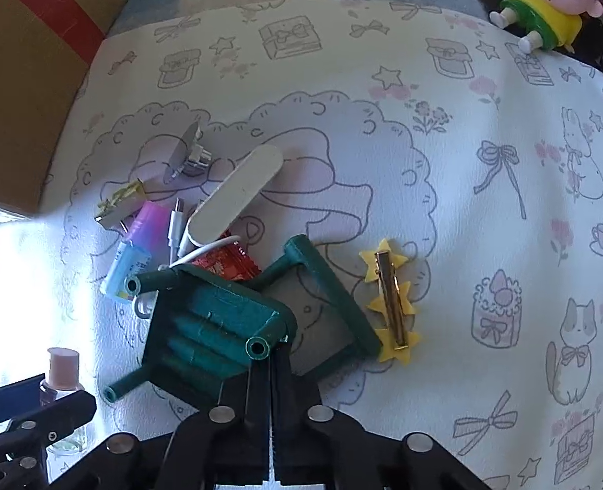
need distance the chair at pixel <209, 334> to the bottle cap at pixel <62, 368>
A rough figure will do. Tell me briefly.
Answer: Straight line: 3 in.
How much distance separates the camera from the bottle cap at pixel <62, 368>? A rough figure will do. Tell me briefly.
Answer: Maybe 5 in.
Estimate the distance that separates point <103, 54> and the star hair clip at pixel <390, 304>. A rough figure will do. Tell me briefly.
Answer: ~12 in
From where the camera stands, is point <35, 476> or point <400, 403> closer? Tell me briefly.
Answer: Point <35, 476>, I think.
Range to point <356, 416>? A rough figure will do. Tell me briefly.
Answer: About 5 in from the camera.
The star hair clip at pixel <390, 304> — depth? A rough figure will do. Answer in a sentence.
Answer: It's about 6 in away.
